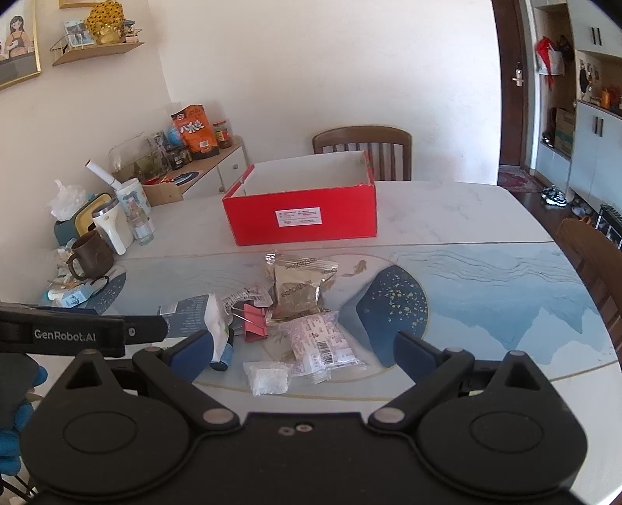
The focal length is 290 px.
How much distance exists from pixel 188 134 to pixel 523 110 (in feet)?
10.06

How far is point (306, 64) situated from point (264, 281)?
1076mm

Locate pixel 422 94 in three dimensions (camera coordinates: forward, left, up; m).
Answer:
(1.042, -0.522, 0.752)

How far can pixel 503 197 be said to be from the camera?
0.57m

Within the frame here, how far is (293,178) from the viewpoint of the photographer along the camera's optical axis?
0.68 metres

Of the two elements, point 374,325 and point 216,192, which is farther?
point 216,192

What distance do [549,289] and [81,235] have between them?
1062 mm

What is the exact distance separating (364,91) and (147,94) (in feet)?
3.31

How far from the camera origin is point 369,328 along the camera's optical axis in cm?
36.5

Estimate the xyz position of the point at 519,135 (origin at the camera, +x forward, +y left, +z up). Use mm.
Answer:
(2197, -2260, 1360)

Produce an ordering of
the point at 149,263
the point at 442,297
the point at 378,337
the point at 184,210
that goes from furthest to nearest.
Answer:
the point at 184,210 > the point at 149,263 > the point at 442,297 > the point at 378,337

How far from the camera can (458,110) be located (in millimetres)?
1043

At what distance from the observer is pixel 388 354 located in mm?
328

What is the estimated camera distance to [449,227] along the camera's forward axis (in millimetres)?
511

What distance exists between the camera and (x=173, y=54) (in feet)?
3.48

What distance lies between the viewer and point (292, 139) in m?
1.29

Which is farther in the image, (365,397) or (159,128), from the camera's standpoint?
(159,128)

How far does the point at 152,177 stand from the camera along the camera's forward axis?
3.358 ft

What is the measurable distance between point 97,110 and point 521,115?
341.3cm

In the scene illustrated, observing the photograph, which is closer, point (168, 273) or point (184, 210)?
point (168, 273)

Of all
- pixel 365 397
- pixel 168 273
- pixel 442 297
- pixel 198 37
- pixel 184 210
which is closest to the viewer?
pixel 365 397

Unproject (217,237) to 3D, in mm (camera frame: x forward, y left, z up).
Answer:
(632, 194, 63)

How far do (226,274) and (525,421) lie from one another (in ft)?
1.66
